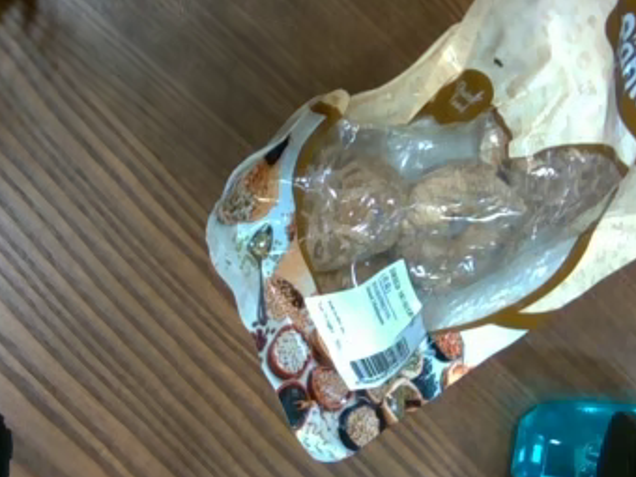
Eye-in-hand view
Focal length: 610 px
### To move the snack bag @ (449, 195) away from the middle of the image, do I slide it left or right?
Right.

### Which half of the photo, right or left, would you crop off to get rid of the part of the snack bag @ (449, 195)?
Right.

